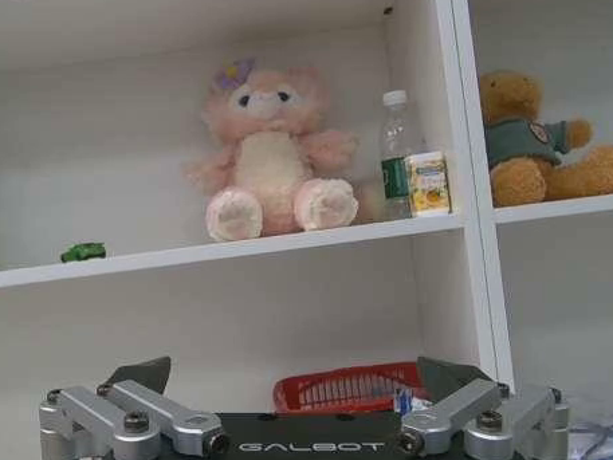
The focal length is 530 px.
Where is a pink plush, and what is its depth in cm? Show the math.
Position in the image: (260, 181)
Edge pixels: (221, 151), (355, 148)
Size in the image = √((355 − 221)² + (151 − 148)²) = 134 px
Actual size ≈ 19.2 cm
Depth = focal length × actual size / size in the image = 530 × 19.2 / 134 = 75.9 cm
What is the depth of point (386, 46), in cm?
85.8
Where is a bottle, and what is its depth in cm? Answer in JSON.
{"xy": [395, 150], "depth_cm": 72.5}
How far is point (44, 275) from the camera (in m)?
0.62
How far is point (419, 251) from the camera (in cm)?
83.7
